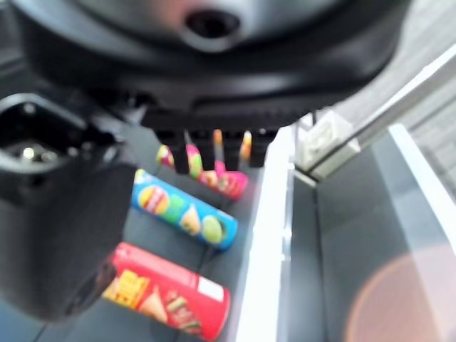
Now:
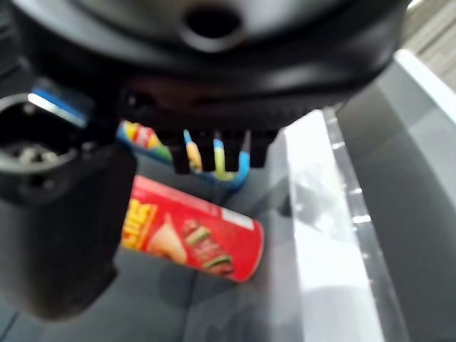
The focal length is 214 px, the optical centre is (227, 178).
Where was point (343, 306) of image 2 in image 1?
out of view
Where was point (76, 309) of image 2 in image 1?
on the gripper
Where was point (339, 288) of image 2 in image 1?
out of view
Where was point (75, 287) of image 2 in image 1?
on the gripper
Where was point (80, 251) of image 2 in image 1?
on the gripper
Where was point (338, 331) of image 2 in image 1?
out of view
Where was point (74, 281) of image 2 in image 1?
on the gripper
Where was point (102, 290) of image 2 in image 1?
on the gripper
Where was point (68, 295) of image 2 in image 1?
on the gripper
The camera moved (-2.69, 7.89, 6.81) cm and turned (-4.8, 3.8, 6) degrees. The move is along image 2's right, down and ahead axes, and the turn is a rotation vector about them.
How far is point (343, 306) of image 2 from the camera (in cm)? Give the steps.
Same point in image 1: out of view, so can't triangulate
Depth: about 11.2 cm
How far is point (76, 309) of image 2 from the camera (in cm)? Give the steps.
Same point in image 1: it moves with the camera, so can't triangulate
Depth: about 9.0 cm
